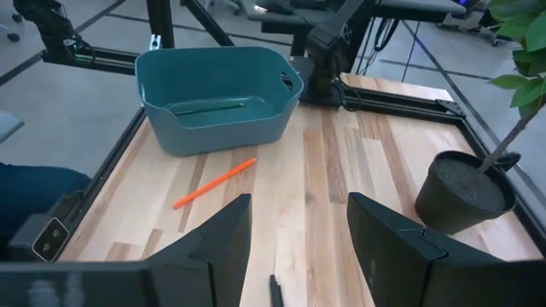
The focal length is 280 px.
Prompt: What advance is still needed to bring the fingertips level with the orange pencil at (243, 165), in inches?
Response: 14.2

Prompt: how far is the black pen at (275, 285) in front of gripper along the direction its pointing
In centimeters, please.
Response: 18.1

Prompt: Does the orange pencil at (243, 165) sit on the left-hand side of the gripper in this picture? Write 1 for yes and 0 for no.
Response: 1

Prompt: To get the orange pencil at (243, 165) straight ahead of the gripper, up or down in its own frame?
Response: down

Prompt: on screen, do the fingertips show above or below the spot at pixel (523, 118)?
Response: below

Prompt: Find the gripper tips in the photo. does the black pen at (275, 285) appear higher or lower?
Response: lower

